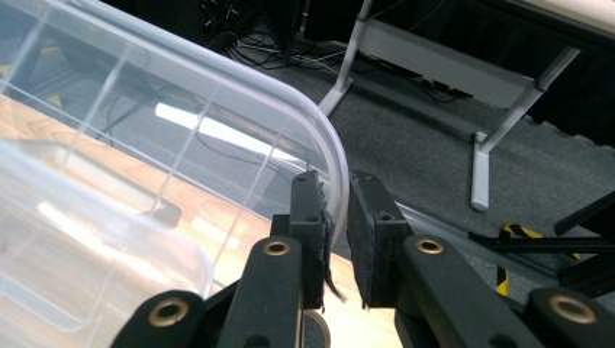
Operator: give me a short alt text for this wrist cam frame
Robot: Black gripper at a clear plastic container's rim
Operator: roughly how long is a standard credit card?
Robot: A standard credit card is about 8.6 cm long.
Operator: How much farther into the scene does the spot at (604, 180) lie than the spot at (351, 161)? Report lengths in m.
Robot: 0.2
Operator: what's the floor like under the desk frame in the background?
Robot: dark grey carpet
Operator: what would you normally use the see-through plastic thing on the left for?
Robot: storing or carrying things
